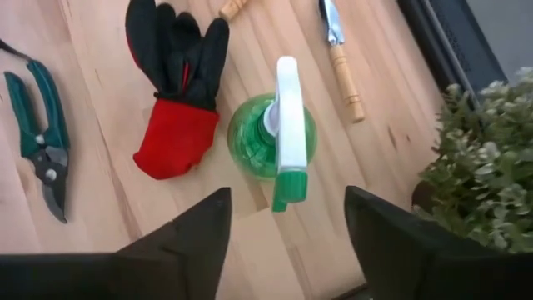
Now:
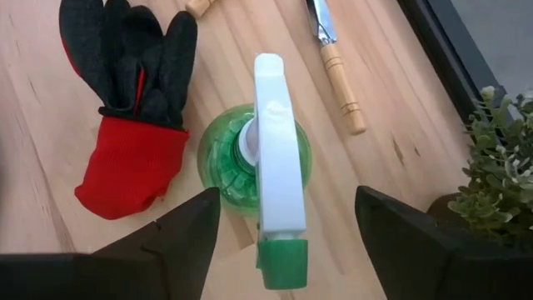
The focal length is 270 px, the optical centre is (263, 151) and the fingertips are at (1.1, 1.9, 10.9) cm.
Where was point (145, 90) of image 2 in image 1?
[188, 80]
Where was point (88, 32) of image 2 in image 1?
[146, 35]
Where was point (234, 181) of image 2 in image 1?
[256, 152]
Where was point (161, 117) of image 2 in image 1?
[201, 101]
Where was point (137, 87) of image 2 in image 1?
[183, 77]
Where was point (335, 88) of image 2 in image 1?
[340, 83]
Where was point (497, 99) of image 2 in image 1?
[460, 94]
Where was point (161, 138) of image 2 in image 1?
[200, 118]
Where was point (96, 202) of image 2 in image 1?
[148, 165]
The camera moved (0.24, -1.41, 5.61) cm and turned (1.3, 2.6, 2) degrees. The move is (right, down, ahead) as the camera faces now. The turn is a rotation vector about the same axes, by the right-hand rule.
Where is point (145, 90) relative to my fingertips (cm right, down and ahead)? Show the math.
Same point in image 1: (188, 80)
Lens distortion: small
Corrected for the turn = (188, 80) rotated by (-1.3, -2.6, -2) degrees = (173, 88)
Parallax in x = 173 - 145 = 28 px
Pixels from centre = 173 - 263 = -90 px
Depth = (focal length * move right - pixels from centre * move ahead) / parallax = (270 * 0.24 - (-90) * 5.61) / 28 = (64.8 - (-504.9)) / 28 = 569.7 / 28 = 20.3 cm
Right of the camera = (x - centre x) * depth / focal length = (145 - 263) * 20.3 / 270 = -8.9 cm
Down from the camera = (y - centre y) * depth / focal length = (90 - 151) * 20.3 / 270 = -4.6 cm
From the fingertips = (right, down, depth) - fingertips = (-8.9, -4.6, 20.3) - (1.1, 1.9, 10.9) = (-10.0, -6.5, 9.4) cm
Between the fingers? no
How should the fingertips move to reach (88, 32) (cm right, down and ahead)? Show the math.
Same point in image 1: (146, 35)
Lens distortion: small
Corrected for the turn = (146, 35) rotated by (-1.3, -2.6, -2) degrees = (128, 44)
Parallax in x = 128 - 88 = 40 px
Pixels from centre = 128 - 263 = -135 px
Depth = (focal length * move right - pixels from centre * move ahead) / parallax = (270 * 0.24 - (-135) * 5.61) / 40 = (64.8 - (-757.35)) / 40 = 822.15 / 40 = 20.6 cm
Right of the camera ~ -13.5 cm
Down from the camera ~ -9.2 cm
From the fingertips = (right, down, depth) - fingertips = (-13.5, -9.2, 20.6) - (1.1, 1.9, 10.9) = (-14.6, -11.1, 9.7) cm
Between the fingers? no
